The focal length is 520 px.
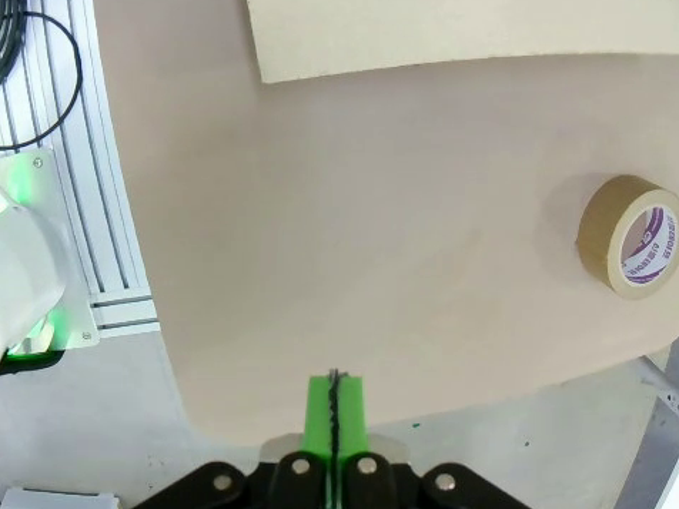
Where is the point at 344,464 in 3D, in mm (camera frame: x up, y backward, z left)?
(-45, -103, -1)

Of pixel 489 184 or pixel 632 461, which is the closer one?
pixel 489 184

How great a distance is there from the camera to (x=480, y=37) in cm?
25.6

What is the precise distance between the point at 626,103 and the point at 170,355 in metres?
0.478

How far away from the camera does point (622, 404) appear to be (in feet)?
6.149

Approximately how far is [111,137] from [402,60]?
13.76 inches

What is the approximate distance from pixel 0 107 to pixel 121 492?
1.583 m

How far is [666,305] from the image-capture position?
0.514 meters

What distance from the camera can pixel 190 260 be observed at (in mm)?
396

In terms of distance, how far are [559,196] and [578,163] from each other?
0.115ft

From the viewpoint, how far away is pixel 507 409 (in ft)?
5.683

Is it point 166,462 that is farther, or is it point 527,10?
point 166,462

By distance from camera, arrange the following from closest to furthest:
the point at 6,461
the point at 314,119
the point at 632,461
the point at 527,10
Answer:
the point at 527,10 < the point at 314,119 < the point at 6,461 < the point at 632,461

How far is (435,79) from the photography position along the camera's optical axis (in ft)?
1.234

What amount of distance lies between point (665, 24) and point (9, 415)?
186.0 centimetres

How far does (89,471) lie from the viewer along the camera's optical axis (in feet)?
4.994

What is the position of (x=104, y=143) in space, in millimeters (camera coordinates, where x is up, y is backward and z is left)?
(117, -480, 241)

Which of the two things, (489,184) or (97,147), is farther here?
(97,147)

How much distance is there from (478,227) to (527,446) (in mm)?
1733

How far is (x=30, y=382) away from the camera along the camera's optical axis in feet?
4.468

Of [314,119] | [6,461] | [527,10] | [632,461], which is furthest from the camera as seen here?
[632,461]

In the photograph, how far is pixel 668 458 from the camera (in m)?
2.129

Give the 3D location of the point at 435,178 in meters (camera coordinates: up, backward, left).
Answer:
(0.061, -0.406, -0.078)
